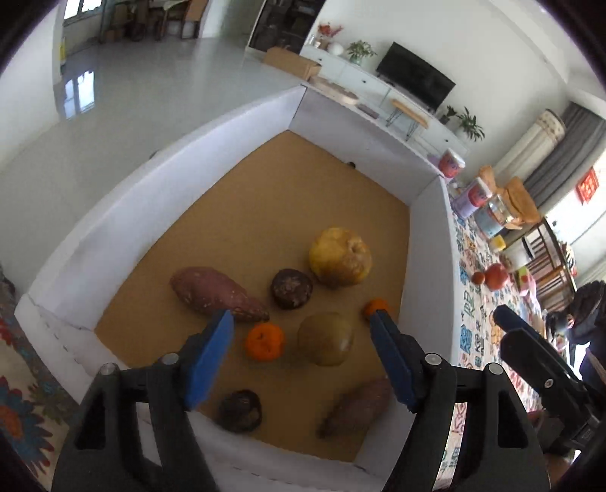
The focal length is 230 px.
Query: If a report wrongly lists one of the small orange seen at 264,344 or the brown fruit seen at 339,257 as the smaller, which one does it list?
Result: The brown fruit
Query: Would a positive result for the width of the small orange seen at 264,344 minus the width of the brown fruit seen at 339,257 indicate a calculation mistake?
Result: Yes
